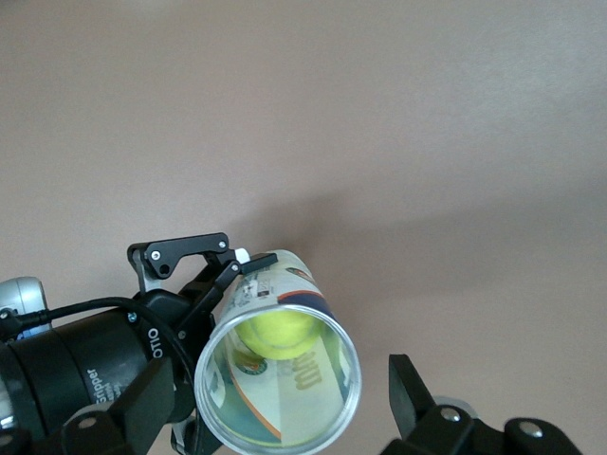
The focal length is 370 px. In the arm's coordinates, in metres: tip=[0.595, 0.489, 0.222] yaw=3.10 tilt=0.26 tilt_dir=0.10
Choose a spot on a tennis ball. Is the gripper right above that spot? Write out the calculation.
Tennis ball: at (277, 332)
Going straight down, the gripper lands at: (310, 315)
Gap right in the picture: about -0.021 m
Gap up in the picture: about -0.013 m
Picture right, in the arm's axes = (cos(yaw), sin(yaw)) = (cos(3.10), sin(3.10)) = (-0.999, 0.042)
Picture up, in the arm's axes = (-sin(yaw), cos(yaw)) = (-0.042, -0.999)
Move = gap right * picture right + gap up * picture up = -0.021 * (-0.999, 0.042) + (-0.013) * (-0.042, -0.999) = (0.022, 0.012) m
Goal = tip + move = (0.595, 0.489) + (0.022, 0.012) = (0.617, 0.501) m
Distance to move = sqrt(0.022^2 + 0.012^2) = 0.025 m
Lined up (within 0.02 m)? 0.025 >= 0.02, so no
